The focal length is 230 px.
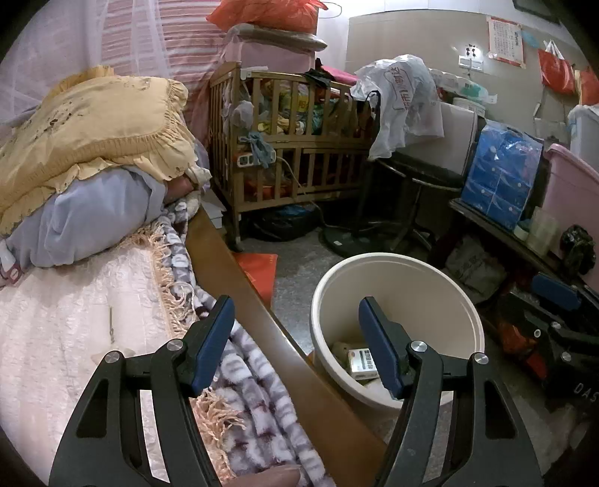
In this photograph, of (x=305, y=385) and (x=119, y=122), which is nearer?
(x=305, y=385)

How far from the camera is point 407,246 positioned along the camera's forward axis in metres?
1.25

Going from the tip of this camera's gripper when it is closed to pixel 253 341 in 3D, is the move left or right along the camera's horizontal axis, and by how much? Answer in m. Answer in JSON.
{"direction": "left", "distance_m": 0.043}

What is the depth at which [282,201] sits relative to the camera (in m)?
1.11

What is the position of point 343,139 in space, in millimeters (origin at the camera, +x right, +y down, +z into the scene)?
(243, -547, 1094)

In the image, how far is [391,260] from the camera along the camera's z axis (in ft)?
1.25

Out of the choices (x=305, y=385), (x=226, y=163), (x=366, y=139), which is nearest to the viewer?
(x=305, y=385)

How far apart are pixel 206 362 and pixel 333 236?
3.885ft

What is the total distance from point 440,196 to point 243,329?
1.29 m

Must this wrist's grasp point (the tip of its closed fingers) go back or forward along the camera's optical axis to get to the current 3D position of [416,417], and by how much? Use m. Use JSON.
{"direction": "back", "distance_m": 0.088}

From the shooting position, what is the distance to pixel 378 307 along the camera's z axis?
10.3 cm

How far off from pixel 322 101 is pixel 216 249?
92.2 centimetres

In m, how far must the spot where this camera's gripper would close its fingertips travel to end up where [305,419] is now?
0.12

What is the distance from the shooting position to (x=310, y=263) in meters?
1.09

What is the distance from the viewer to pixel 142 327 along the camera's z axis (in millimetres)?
214

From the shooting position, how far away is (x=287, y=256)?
1132mm

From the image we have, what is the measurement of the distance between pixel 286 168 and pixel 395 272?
800 millimetres

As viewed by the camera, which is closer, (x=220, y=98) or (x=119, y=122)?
(x=119, y=122)

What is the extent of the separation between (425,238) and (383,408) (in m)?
1.22

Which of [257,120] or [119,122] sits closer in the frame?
[119,122]

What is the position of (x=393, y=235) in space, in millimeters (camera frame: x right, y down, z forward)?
(568, -52, 1269)

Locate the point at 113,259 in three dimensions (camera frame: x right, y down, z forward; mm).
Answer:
(-312, 26, 302)

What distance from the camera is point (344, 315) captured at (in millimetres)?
420

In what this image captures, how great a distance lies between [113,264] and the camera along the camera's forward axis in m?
0.29

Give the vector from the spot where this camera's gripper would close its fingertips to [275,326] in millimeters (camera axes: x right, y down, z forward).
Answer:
(-24, 60, 124)

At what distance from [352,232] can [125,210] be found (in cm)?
112.3

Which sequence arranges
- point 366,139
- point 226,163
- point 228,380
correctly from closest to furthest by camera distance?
point 228,380 → point 226,163 → point 366,139
